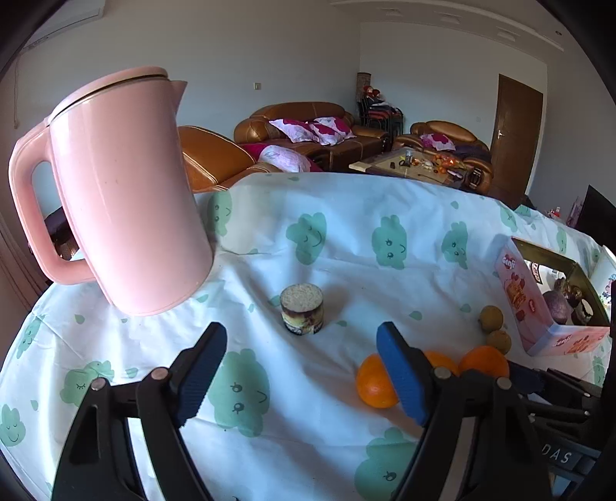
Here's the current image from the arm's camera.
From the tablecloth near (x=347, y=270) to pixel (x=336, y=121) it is 3053 mm.
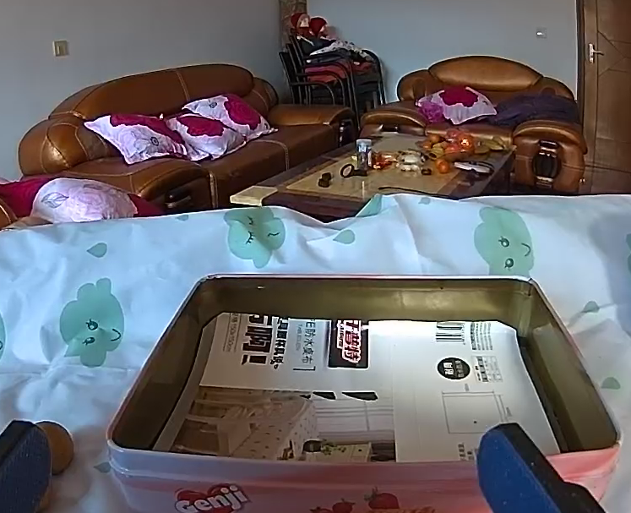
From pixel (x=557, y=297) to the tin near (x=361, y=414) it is 173 mm.
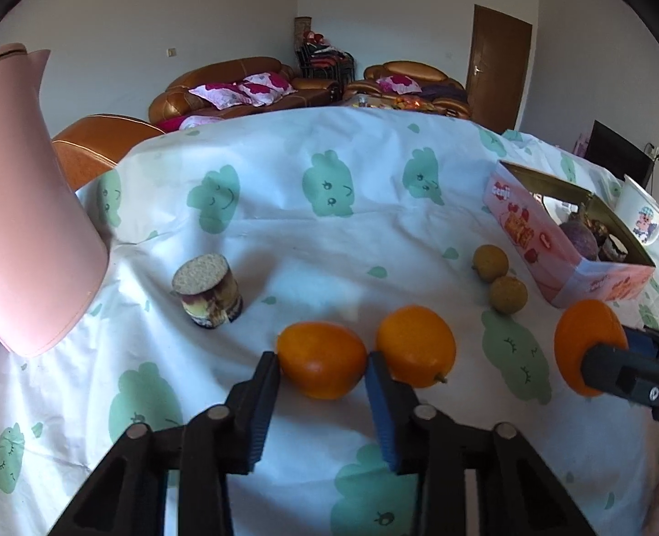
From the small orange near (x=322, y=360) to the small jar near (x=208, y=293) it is 65 mm.
